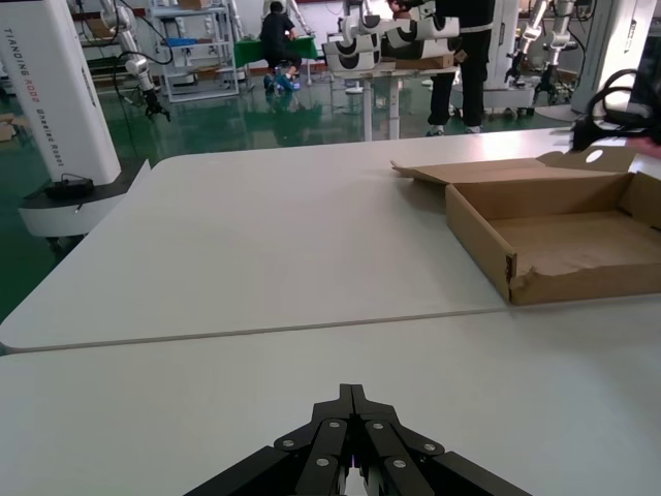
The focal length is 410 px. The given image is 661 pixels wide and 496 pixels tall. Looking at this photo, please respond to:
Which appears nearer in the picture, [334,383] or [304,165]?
[334,383]

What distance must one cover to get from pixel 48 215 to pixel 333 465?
7.074 ft

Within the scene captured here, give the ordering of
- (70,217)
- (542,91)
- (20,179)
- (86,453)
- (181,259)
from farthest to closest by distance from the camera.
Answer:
(542,91), (20,179), (70,217), (181,259), (86,453)

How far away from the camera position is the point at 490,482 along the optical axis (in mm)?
93

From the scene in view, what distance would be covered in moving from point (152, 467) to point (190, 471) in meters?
0.026

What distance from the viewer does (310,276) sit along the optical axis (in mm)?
436

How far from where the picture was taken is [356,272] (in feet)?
1.439

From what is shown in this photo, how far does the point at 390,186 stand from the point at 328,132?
310.4 cm

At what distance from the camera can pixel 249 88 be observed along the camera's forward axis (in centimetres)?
536.1

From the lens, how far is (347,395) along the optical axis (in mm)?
145

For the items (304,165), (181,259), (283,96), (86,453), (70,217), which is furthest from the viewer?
(283,96)

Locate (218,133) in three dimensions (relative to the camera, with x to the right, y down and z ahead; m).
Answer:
(-1.000, -1.027, 3.704)

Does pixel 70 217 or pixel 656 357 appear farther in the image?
pixel 70 217

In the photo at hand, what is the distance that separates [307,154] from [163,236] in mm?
369

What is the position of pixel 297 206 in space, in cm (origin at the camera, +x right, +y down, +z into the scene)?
(-4.4, -5.9, 60.1)

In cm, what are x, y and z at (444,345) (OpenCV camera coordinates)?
(9.6, 8.2, 33.3)

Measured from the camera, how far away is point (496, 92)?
374.4cm

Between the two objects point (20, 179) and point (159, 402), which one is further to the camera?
point (20, 179)

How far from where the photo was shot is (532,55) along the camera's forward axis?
12.171 ft

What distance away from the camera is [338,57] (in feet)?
5.984

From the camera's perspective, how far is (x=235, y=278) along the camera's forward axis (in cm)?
44.3

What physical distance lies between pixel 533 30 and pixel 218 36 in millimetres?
3416

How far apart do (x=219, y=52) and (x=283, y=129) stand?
192.5cm
